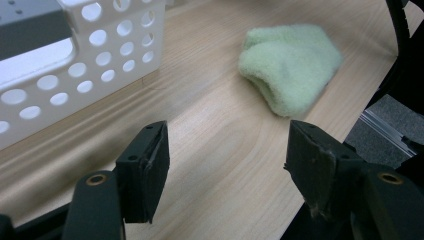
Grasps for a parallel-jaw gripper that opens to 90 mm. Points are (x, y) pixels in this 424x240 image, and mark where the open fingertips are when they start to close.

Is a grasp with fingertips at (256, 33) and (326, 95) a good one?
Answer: Yes

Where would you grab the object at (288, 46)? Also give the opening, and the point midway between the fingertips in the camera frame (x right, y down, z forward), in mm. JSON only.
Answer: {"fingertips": [[239, 40], [319, 100]], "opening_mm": 90, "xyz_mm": [60, -46, 194]}

